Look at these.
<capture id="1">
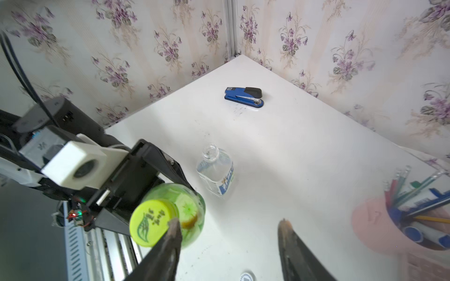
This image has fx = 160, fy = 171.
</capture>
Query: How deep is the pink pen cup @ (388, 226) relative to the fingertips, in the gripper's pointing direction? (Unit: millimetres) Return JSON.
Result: {"estimate_mm": 130}
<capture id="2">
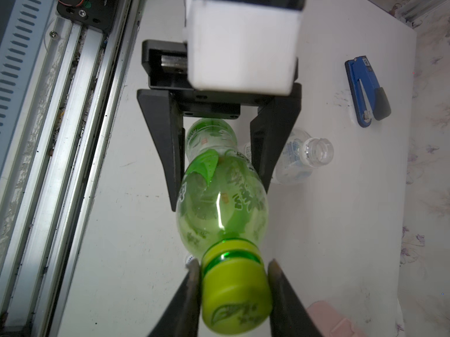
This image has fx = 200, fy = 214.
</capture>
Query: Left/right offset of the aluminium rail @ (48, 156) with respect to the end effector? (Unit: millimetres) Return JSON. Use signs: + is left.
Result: {"left_mm": 274}
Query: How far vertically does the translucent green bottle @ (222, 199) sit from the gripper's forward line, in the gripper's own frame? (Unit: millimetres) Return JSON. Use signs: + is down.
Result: {"down_mm": -27}
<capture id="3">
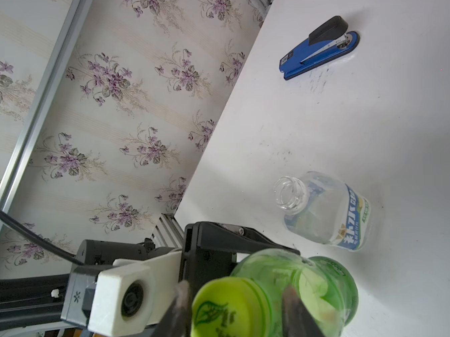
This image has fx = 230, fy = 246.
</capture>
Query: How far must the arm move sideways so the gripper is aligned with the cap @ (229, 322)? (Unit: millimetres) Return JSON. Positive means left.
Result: {"left_mm": 2}
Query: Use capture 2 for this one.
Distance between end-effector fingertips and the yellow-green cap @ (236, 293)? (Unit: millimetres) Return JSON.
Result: {"estimate_mm": 25}
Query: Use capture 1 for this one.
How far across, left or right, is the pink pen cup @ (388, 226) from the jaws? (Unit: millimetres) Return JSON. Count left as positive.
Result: {"left_mm": -294}
